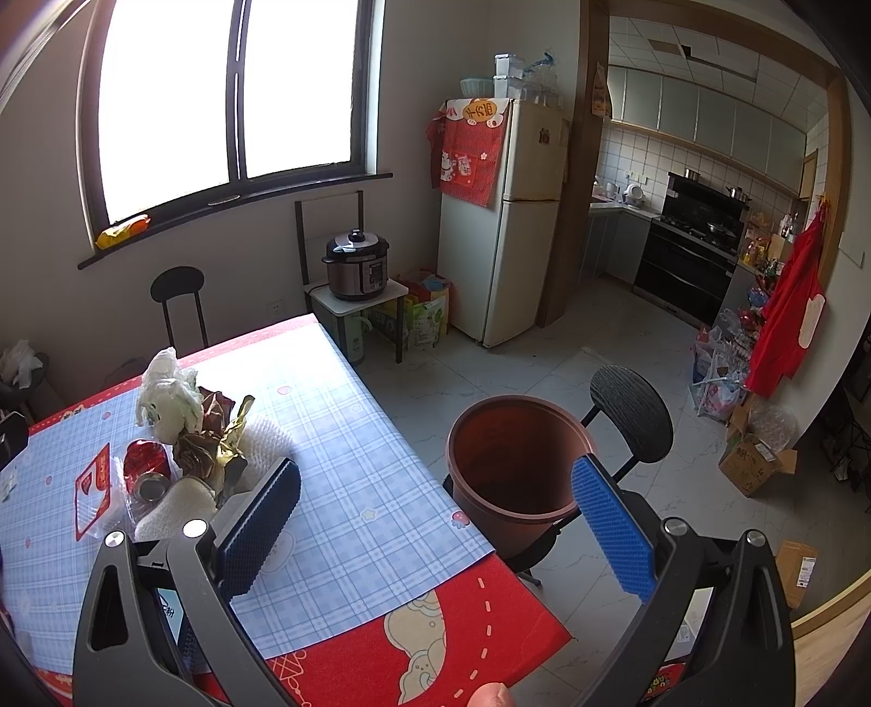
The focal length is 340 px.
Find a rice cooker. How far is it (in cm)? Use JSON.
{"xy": [356, 266], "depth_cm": 132.6}
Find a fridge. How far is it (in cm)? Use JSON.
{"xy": [504, 218], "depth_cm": 145.8}
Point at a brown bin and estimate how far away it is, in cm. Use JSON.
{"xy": [514, 463], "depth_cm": 67.6}
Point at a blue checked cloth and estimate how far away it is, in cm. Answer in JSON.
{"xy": [349, 436], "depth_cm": 49.2}
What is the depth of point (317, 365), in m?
0.621
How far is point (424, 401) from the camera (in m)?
1.596
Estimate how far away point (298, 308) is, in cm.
164.8
